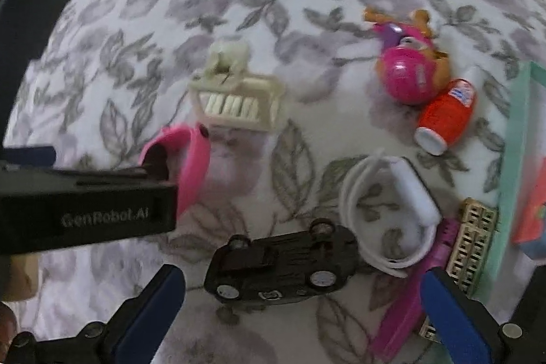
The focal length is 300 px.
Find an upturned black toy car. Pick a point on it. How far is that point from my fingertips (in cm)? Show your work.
Where the fingertips would meet: at (302, 262), depth ≈ 12.9 cm
Upturned black toy car: at (283, 271), depth ≈ 12.5 cm
Ahead = object depth − fingertip depth = 12.5 − 12.9 = -0.4 cm
Right of the fingertips ≈ -0.8 cm
Down from the fingertips ≈ 0.3 cm
Straight-line distance = √(ahead² + right² + down²) = √((-0.4)² + (-0.8)² + 0.3²) = 0.9 cm
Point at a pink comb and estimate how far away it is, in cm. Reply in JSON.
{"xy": [410, 300], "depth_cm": 13.0}
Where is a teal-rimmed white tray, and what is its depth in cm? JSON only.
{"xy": [516, 142], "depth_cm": 14.2}
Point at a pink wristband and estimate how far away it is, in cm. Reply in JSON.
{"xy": [189, 163], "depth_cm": 14.4}
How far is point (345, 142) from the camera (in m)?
0.17
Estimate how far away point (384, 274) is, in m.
0.15
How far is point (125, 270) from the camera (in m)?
0.16
